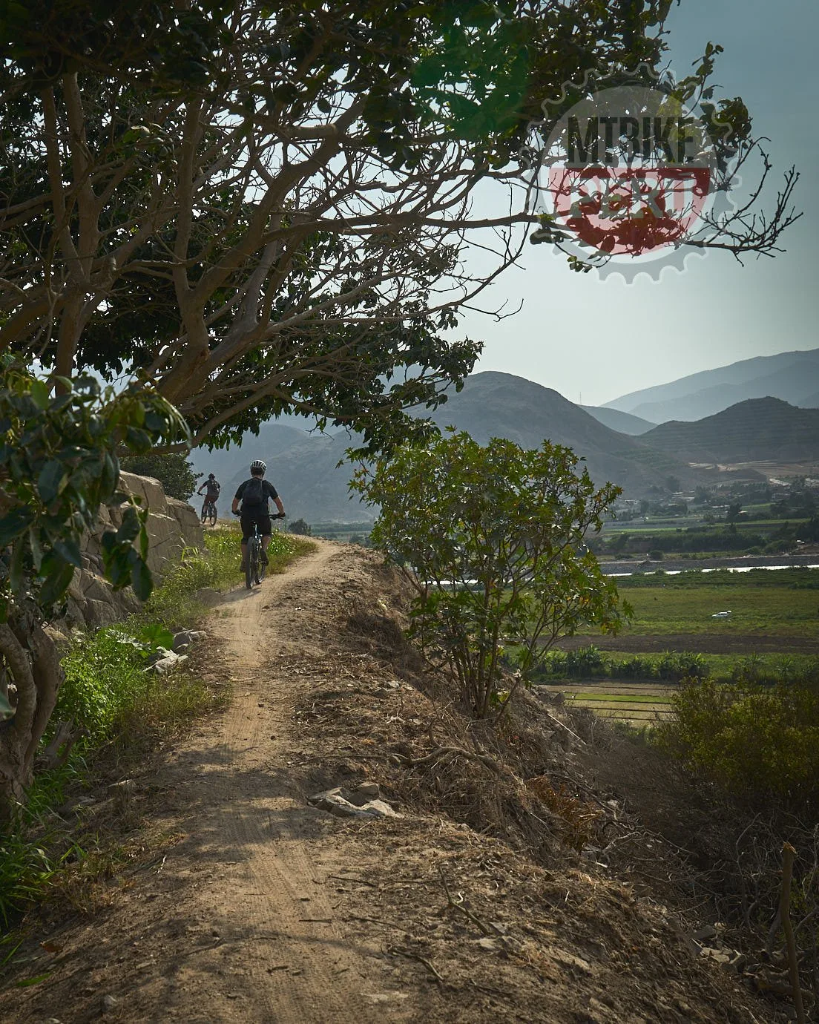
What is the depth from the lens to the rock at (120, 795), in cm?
518.0
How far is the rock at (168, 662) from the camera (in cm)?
812.5
